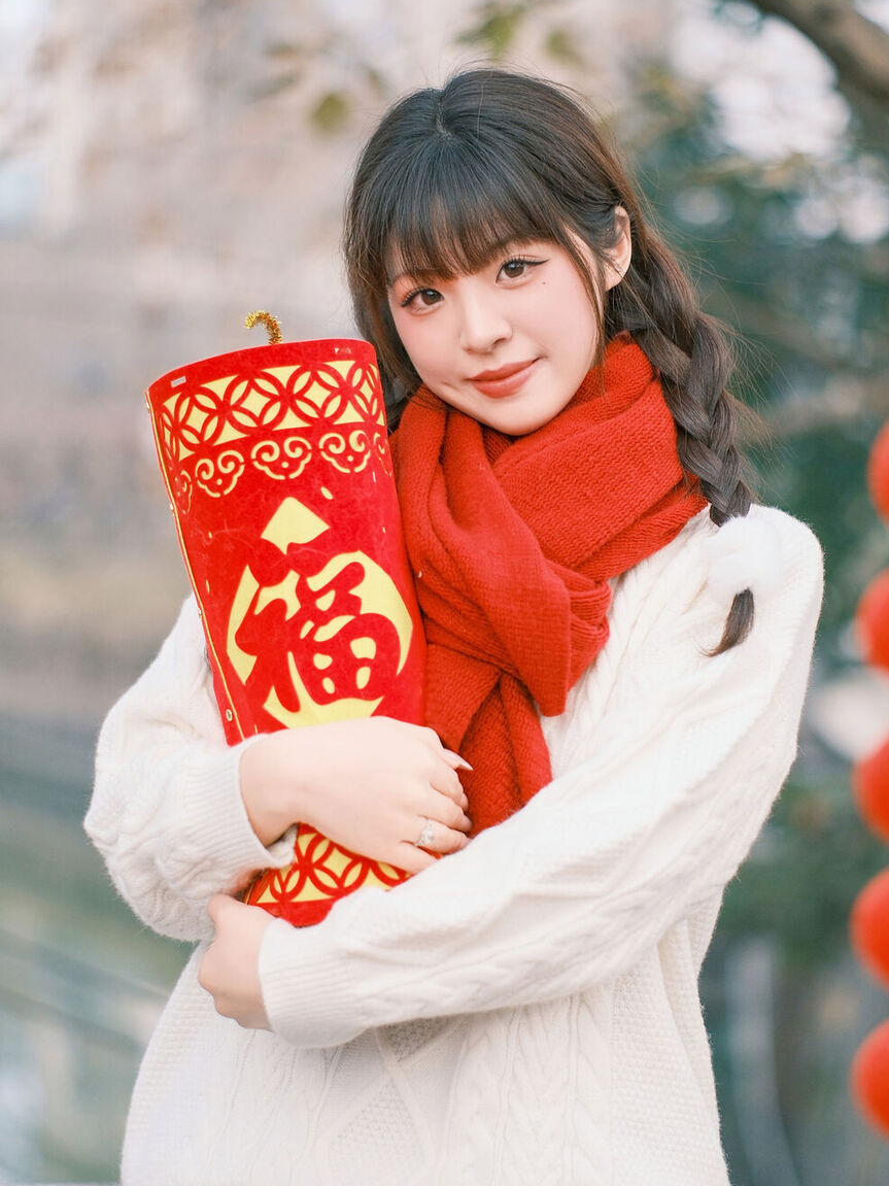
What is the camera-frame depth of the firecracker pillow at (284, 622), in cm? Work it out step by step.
Opposite edges: (251, 316), (367, 885)
Physical size parallel to the image plane ≈ 36.1 cm
Apparent size = sqrt((367 - 251)^2 + (885 - 316)^2) = 581 px
Focal length ≈ 3380 px
Depth = focal length * physical size / apparent size = 3380 * 36.1 / 581 = 210.0 cm
